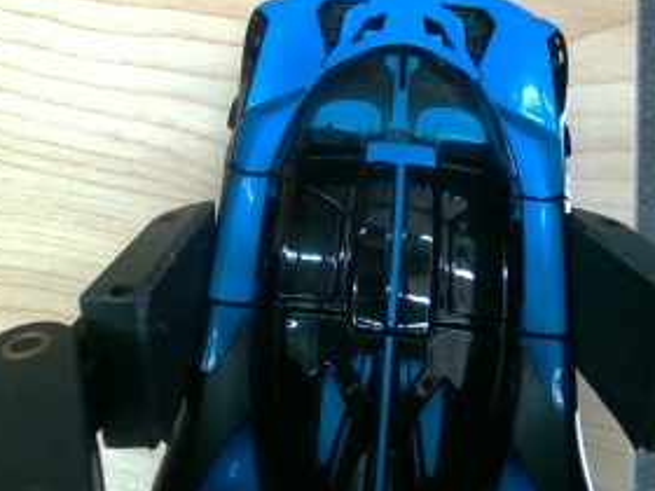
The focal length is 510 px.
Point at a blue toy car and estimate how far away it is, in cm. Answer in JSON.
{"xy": [387, 368], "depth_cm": 7.8}
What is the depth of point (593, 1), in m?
0.144
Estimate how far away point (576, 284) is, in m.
0.083
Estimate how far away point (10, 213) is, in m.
0.126
